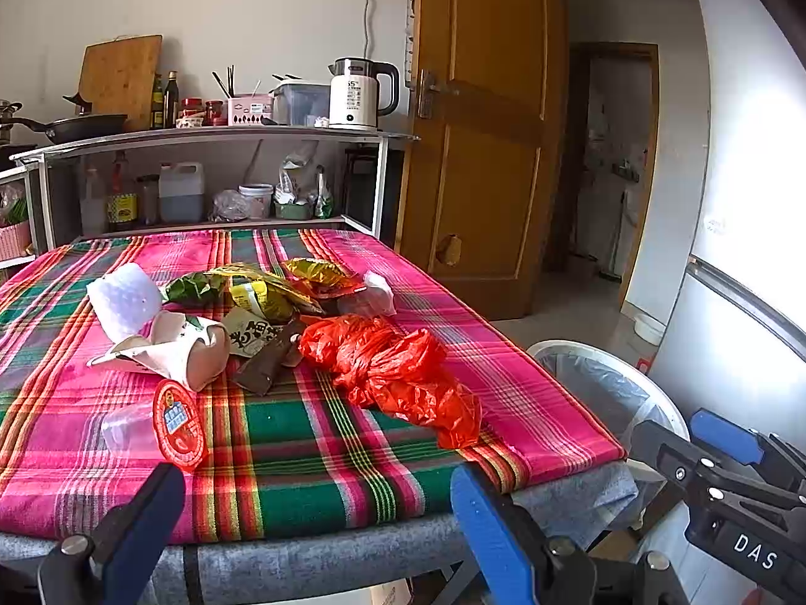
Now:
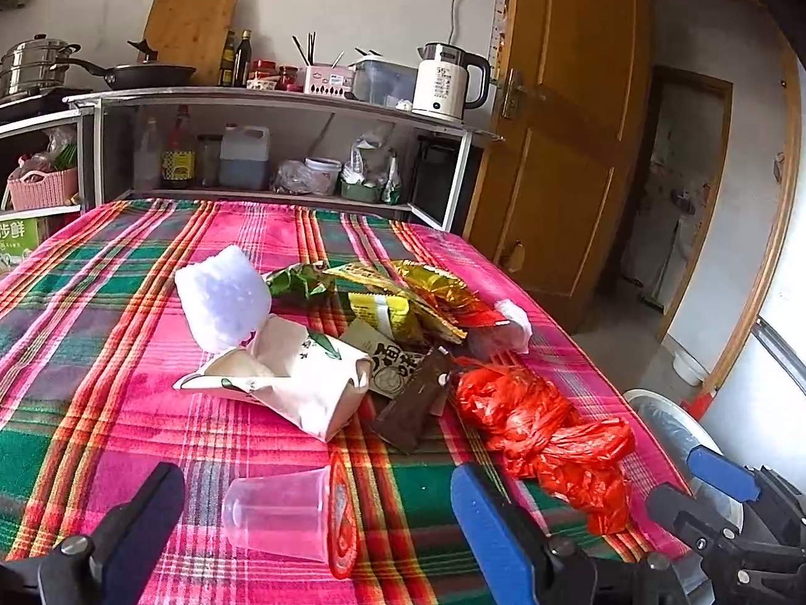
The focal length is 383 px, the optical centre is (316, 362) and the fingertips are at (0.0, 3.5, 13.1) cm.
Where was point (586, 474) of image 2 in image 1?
[416, 390]
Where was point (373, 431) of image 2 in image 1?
[234, 382]
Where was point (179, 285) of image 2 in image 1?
[90, 296]
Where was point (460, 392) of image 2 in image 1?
[299, 342]
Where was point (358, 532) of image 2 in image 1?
[206, 446]
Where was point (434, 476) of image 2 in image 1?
[281, 409]
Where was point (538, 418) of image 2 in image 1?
[358, 347]
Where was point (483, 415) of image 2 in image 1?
[316, 355]
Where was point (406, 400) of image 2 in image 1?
[263, 357]
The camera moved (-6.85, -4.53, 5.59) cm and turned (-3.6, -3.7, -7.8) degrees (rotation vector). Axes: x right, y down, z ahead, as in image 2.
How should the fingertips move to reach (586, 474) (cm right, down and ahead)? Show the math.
Match in image 1: (416, 390)
Lens distortion: too large to triangulate
Depth ≈ 15.1 cm
Right of the camera ≈ 13.7 cm
Down from the camera ≈ 5.7 cm
From the fingertips = (right, down, depth) − fingertips = (13.7, 5.7, 15.1) − (0.0, 3.5, 13.1) = (13.7, 2.2, 2.0) cm
Between the fingers? no
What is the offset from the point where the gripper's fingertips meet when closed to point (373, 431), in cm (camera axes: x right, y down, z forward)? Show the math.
Match in image 1: (234, 382)
Lens distortion: small
With the camera's turn undone = (234, 382) rotated by (3.6, 3.7, 7.8) degrees = (259, 348)
Shift in x = 259 − 373 = -114 px
Pixels from centre = 259 − 316 = -57 px
Depth = (focal length × move right − pixels from centre × move ahead) / shift = (383 × (-6.85) − (-57) × 5.59) / (-114) = (-2623.55 − (-318.63)) / (-114) = -2304.92 / (-114) = 20.2 cm
Right of the camera = (x − centre x) × depth / focal length = (373 − 316) × 20.2 / 383 = 3.0 cm
Down from the camera = (y − centre y) × depth / focal length = (431 − 362) × 20.2 / 383 = 3.6 cm
From the fingertips = (right, down, depth) − fingertips = (3.0, 3.6, 20.2) − (0.0, 3.5, 13.1) = (3.0, 0.1, 7.1) cm
Between the fingers? no
